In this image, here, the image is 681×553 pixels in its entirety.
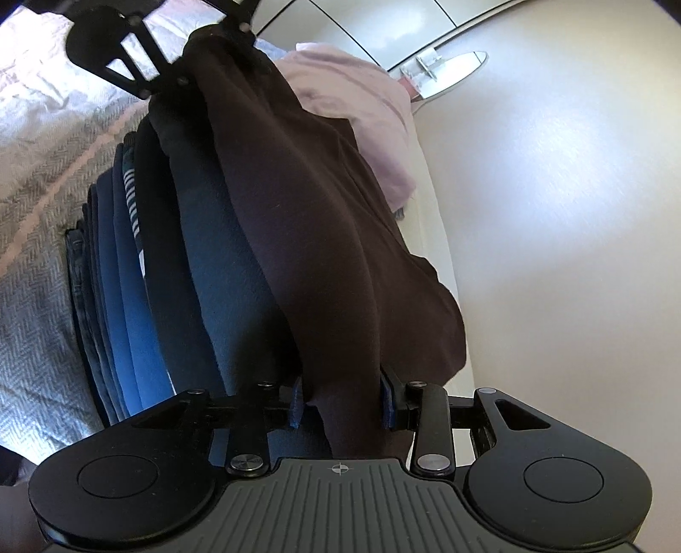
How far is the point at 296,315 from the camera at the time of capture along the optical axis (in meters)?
0.110

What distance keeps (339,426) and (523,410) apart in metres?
0.064

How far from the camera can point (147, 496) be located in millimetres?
40

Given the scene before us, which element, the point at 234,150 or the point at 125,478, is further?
the point at 234,150

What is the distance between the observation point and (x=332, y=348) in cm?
10.9

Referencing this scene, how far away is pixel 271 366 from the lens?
0.379 feet

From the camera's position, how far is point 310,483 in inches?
2.03

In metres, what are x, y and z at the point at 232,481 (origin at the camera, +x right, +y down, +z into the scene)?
(-0.022, 0.035, 0.051)

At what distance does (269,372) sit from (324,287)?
38mm

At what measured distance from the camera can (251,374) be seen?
0.376 ft

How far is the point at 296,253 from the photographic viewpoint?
0.111m

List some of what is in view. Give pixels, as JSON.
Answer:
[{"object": "dark brown garment", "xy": [324, 221]}, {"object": "pink cloth", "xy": [362, 102]}, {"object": "grey blanket", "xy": [34, 264]}]

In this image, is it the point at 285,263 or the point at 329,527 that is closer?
the point at 329,527

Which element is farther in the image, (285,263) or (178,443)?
(285,263)

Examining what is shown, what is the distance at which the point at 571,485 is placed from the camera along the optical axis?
4.1 centimetres

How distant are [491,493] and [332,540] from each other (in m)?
0.029

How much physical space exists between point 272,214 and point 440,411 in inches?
3.46

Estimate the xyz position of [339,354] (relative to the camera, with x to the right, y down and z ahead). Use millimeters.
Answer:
(-2, 20, 109)
